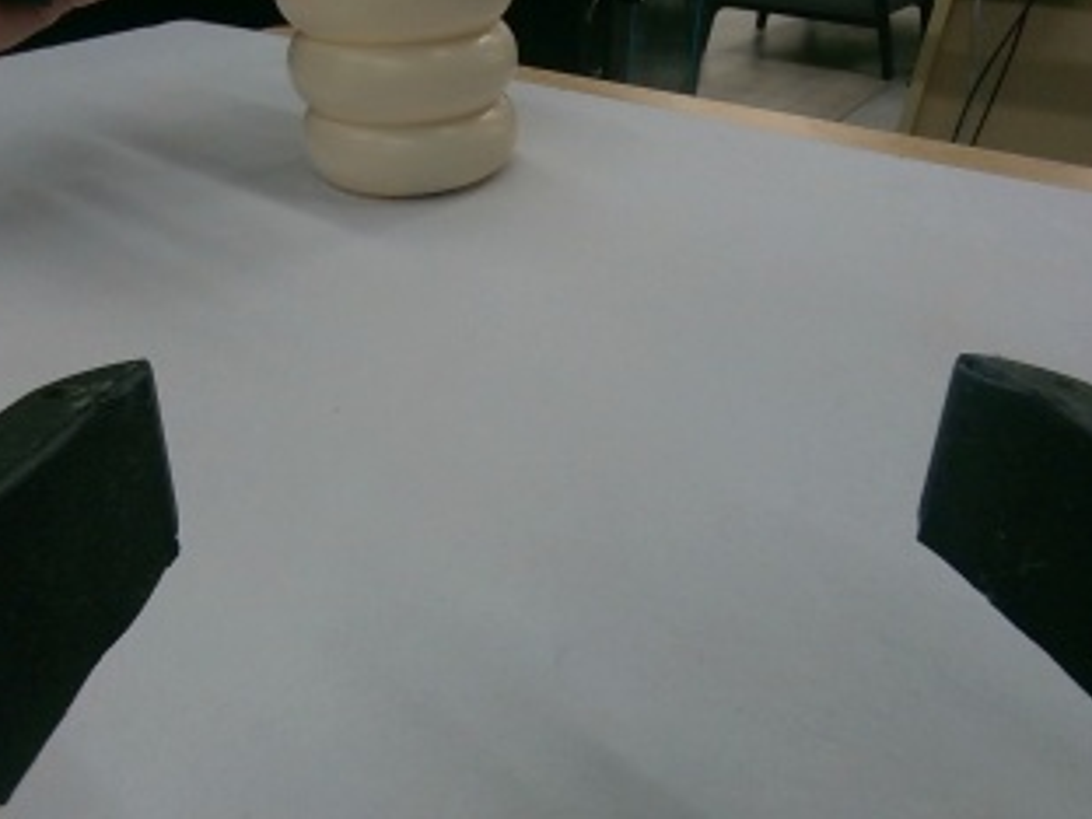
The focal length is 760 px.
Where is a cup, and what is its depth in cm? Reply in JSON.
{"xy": [400, 99], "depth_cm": 31.4}
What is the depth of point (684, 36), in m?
1.969
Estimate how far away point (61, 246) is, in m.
0.316
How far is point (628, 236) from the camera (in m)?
0.311
